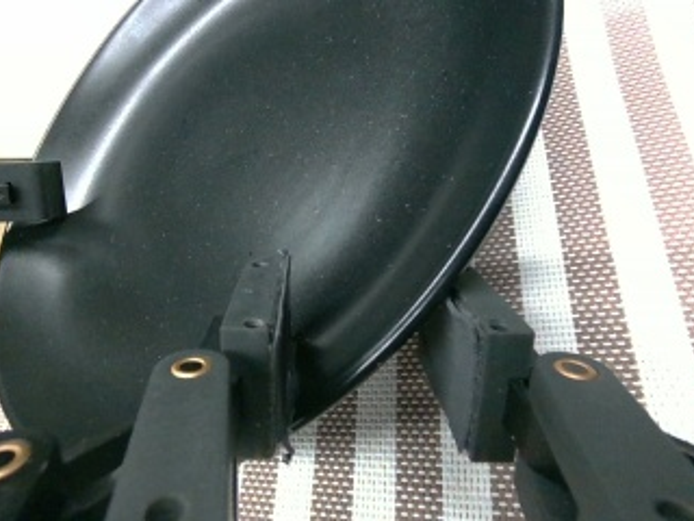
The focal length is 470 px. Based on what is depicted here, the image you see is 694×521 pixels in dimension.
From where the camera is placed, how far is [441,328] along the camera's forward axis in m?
0.08

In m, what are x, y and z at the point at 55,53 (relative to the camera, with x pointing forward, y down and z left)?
(0.345, -0.159, 0.224)

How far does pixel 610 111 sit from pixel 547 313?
0.222ft

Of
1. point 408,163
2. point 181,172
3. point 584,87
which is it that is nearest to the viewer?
point 408,163

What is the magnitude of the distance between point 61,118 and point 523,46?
0.20 m

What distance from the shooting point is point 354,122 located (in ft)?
0.46

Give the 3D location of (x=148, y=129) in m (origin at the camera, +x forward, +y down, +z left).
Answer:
(0.204, -0.059, 0.089)

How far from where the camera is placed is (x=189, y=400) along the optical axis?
6.1 cm

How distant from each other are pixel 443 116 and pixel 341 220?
0.118 feet

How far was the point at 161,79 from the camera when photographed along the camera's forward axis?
0.690 ft

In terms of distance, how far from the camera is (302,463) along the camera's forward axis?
13.0 centimetres

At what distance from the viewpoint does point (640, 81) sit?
5.81 inches

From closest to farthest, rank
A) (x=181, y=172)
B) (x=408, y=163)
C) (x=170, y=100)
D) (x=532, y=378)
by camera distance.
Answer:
(x=532, y=378) → (x=408, y=163) → (x=181, y=172) → (x=170, y=100)

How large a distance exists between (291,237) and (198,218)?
5.1 centimetres

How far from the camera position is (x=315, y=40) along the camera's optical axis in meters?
0.17

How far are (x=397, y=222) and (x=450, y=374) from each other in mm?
35

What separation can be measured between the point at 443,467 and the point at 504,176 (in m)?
0.07

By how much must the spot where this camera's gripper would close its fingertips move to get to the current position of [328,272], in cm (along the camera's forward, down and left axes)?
(0.2, -0.4, 0.6)

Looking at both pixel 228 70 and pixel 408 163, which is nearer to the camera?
pixel 408 163

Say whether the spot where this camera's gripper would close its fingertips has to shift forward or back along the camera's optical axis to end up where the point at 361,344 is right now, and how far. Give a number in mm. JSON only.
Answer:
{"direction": "back", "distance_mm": 30}

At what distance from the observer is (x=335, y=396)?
7.9 cm

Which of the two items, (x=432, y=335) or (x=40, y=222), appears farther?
(x=40, y=222)

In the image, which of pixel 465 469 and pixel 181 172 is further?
pixel 181 172

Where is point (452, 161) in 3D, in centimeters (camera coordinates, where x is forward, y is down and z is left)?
(9.6, -2.0, -2.1)

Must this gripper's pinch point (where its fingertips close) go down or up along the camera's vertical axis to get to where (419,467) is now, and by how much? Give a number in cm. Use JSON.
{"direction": "down", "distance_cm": 4.5}

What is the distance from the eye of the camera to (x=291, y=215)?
0.14 meters

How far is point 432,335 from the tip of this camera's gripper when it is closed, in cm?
2.9
